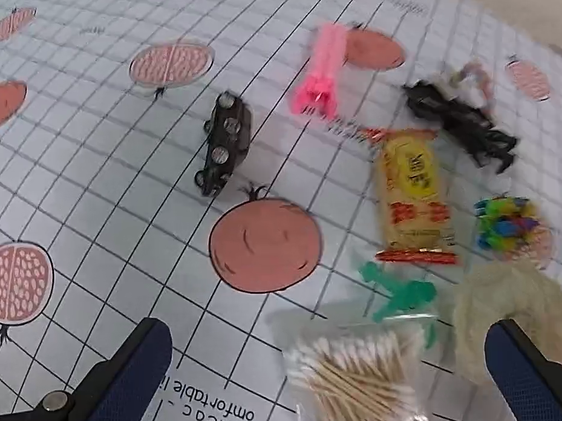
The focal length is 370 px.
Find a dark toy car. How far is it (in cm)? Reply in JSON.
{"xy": [225, 144], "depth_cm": 22.1}
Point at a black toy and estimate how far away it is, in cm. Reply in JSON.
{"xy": [461, 118], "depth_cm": 27.9}
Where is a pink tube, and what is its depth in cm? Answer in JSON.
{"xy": [322, 72], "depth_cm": 27.0}
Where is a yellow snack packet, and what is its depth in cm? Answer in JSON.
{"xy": [413, 193], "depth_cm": 23.5}
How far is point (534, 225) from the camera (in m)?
0.26
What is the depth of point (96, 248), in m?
0.20
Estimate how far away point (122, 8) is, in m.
0.31
